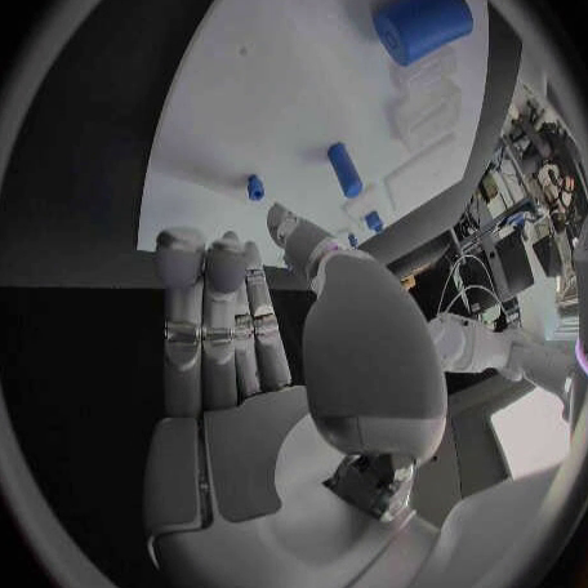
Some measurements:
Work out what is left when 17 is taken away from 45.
28
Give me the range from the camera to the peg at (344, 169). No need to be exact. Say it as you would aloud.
one hundred seventeen millimetres
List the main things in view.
A gray robotic hand, a white table, several blue cylindrical objects, some clear or white pieces on the table, and a cluttered background with cables.
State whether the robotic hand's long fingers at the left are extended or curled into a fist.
extended
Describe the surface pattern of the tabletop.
plain, mostly unpatterned white
